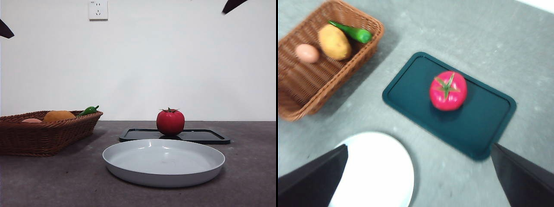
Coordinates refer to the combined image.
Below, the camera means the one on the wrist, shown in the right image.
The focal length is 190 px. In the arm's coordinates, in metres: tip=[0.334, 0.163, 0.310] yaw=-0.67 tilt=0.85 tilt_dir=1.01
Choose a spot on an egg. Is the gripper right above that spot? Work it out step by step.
Egg: pixel (307, 53)
Spot straight below the gripper: (434, 186)
Gap right in the picture: about -0.280 m
Gap up in the picture: about 0.271 m
Picture right, in the arm's axes = (cos(yaw), sin(yaw)) = (cos(-0.67), sin(-0.67)) = (0.784, -0.621)
Picture up, in the arm's axes = (-sin(yaw), cos(yaw)) = (0.621, 0.784)
Move = gap right * picture right + gap up * picture up = -0.280 * (0.784, -0.621) + 0.271 * (0.621, 0.784) = (-0.051, 0.386) m
Target = tip + move = (0.334, 0.163) + (-0.051, 0.386) = (0.283, 0.549) m
Distance to move = sqrt((-0.051)^2 + 0.386^2) = 0.389 m
Lined up (within 0.02 m)? 0.389 >= 0.02, so no
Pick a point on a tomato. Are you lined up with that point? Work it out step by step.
Tomato: pixel (448, 90)
Spot straight below the gripper: (434, 186)
Gap right in the picture: about 0.032 m
Gap up in the picture: about 0.161 m
Picture right, in the arm's axes = (cos(yaw), sin(yaw)) = (cos(-0.67), sin(-0.67)) = (0.784, -0.621)
Picture up, in the arm's axes = (-sin(yaw), cos(yaw)) = (0.621, 0.784)
Move = gap right * picture right + gap up * picture up = 0.032 * (0.784, -0.621) + 0.161 * (0.621, 0.784) = (0.125, 0.106) m
Target = tip + move = (0.334, 0.163) + (0.125, 0.106) = (0.459, 0.269) m
Distance to move = sqrt(0.125^2 + 0.106^2) = 0.164 m
Lined up (within 0.02 m)? 0.164 >= 0.02, so no
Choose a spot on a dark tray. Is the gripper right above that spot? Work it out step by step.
Dark tray: pixel (480, 125)
Spot straight below the gripper: (434, 186)
Gap right in the picture: about 0.098 m
Gap up in the picture: about 0.116 m
Picture right, in the arm's axes = (cos(yaw), sin(yaw)) = (cos(-0.67), sin(-0.67)) = (0.784, -0.621)
Picture up, in the arm's axes = (-sin(yaw), cos(yaw)) = (0.621, 0.784)
Move = gap right * picture right + gap up * picture up = 0.098 * (0.784, -0.621) + 0.116 * (0.621, 0.784) = (0.149, 0.030) m
Target = tip + move = (0.334, 0.163) + (0.149, 0.030) = (0.483, 0.193) m
Distance to move = sqrt(0.149^2 + 0.030^2) = 0.152 m
Lined up (within 0.02 m)? 0.152 >= 0.02, so no
